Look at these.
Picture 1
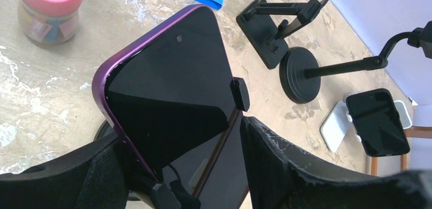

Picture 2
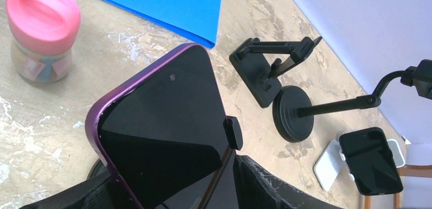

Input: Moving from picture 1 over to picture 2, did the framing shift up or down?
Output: Up.
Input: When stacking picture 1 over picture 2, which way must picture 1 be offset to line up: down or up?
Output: Down.
